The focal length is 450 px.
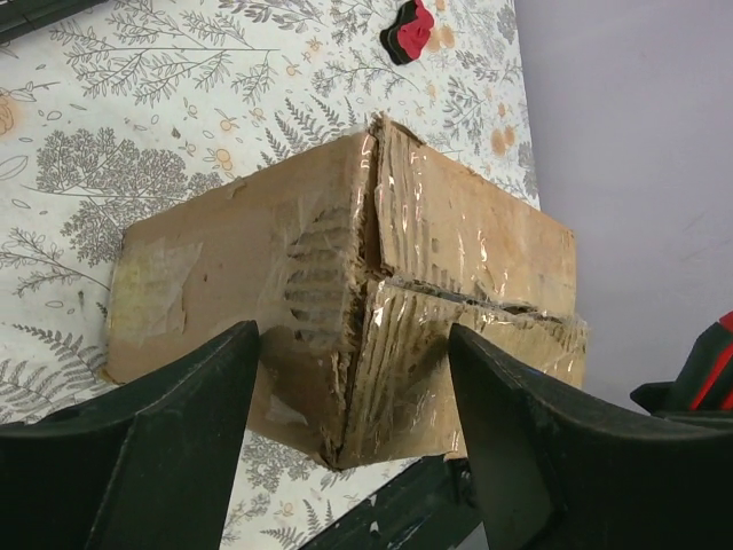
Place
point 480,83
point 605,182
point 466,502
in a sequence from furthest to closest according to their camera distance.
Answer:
1. point 605,182
2. point 480,83
3. point 466,502

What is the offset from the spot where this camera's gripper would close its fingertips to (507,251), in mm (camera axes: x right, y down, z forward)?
(62, -29, 33)

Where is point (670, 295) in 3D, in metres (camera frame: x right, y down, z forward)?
(0.466, 0.024, 0.661)

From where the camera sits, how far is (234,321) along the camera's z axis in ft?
0.53

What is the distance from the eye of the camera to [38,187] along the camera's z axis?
10.10 inches

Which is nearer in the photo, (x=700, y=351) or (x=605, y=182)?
(x=700, y=351)

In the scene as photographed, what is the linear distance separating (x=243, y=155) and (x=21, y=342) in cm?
19.4

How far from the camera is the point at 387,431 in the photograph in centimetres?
13.1

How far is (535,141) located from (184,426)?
78.4 cm

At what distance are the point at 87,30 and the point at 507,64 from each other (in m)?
0.58

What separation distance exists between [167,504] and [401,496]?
1.433 feet

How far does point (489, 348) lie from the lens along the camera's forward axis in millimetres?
117

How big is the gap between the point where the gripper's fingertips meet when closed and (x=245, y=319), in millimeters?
38

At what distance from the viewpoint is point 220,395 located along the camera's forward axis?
0.347 ft

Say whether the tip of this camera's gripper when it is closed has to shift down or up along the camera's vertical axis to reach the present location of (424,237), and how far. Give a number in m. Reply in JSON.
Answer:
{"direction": "up", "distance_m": 0.031}

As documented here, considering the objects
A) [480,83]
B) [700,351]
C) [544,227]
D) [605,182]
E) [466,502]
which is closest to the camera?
[544,227]

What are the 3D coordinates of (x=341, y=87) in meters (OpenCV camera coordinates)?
(-0.015, -0.183, 0.428)

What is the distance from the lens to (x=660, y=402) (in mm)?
267

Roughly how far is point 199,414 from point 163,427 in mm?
17

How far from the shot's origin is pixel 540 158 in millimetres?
748

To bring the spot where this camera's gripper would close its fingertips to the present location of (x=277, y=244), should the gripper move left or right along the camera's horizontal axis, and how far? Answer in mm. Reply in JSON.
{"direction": "left", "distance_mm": 25}

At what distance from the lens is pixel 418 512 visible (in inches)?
19.00

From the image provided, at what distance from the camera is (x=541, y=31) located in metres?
0.71

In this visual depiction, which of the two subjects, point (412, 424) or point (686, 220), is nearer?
point (412, 424)

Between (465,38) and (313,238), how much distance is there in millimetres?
570

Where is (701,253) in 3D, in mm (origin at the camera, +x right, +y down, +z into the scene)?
(484, -36, 624)

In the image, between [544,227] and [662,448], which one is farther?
[544,227]
